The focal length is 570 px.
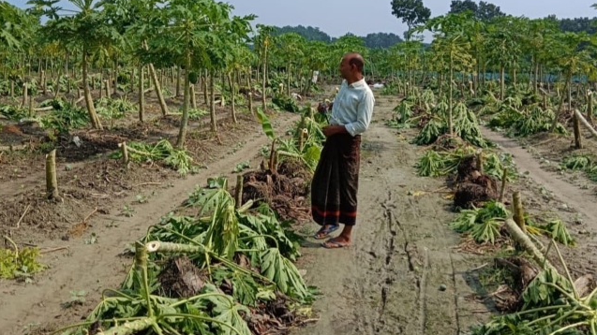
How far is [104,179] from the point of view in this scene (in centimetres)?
947

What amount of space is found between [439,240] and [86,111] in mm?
12843

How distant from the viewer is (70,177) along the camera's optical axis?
382 inches

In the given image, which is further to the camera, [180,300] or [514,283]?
[514,283]

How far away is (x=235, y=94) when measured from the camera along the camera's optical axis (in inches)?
975

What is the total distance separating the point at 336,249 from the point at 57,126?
35.7 feet

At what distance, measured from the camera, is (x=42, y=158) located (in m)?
11.5

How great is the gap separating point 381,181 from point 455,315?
589cm

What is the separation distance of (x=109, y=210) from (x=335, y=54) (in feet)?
98.2

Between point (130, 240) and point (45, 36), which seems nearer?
point (130, 240)

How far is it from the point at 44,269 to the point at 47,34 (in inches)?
299

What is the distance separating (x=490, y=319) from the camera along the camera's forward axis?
5.08 meters

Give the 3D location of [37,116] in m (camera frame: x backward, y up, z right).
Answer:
(-17.00, 1.55, -7.94)

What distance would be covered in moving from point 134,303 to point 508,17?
28.6 m

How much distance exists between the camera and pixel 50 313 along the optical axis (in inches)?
202

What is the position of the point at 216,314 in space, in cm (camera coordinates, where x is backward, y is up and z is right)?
(-418, -109, -61)

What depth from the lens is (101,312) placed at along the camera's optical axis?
154 inches

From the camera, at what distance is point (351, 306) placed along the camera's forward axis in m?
5.33

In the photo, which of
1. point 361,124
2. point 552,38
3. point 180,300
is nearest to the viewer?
point 180,300

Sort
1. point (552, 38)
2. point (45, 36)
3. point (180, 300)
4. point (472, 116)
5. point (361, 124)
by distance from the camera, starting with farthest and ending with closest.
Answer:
1. point (552, 38)
2. point (472, 116)
3. point (45, 36)
4. point (361, 124)
5. point (180, 300)

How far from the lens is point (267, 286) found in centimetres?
516

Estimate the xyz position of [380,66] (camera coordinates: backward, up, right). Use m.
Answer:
(-50.45, 8.92, 7.28)

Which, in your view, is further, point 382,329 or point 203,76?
point 203,76
